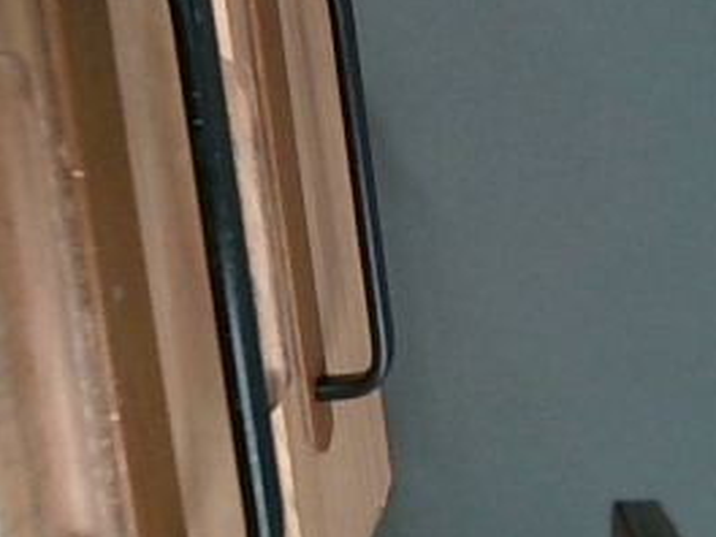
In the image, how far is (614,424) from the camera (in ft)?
1.719

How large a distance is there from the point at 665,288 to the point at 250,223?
0.225 m

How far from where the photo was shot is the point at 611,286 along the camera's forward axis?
509 millimetres

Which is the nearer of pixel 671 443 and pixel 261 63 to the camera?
pixel 261 63

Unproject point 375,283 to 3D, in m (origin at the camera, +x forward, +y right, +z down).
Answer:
(0.403, 0.007, 0.005)

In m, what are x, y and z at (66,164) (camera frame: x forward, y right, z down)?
(0.238, -0.067, -0.024)

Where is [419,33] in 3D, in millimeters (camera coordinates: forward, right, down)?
(500, 30, -114)

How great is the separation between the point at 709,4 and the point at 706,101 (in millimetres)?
45

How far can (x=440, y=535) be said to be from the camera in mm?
558

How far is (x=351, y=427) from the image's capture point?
47.1 centimetres

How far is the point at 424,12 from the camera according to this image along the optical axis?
49.7 cm

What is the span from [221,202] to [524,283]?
292 millimetres

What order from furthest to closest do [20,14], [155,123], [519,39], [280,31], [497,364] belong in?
1. [497,364]
2. [519,39]
3. [280,31]
4. [155,123]
5. [20,14]

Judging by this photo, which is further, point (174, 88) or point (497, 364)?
point (497, 364)

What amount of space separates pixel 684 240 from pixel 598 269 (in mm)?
43

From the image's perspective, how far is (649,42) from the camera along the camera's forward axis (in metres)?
0.478

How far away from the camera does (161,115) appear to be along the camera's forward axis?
285mm

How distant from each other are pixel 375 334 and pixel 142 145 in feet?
0.519

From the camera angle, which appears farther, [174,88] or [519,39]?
[519,39]

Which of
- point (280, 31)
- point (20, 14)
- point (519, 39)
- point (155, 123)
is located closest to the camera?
point (20, 14)

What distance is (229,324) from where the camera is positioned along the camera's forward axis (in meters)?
0.252

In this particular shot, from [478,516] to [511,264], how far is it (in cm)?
13.4

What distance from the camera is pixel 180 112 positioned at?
29.8 cm
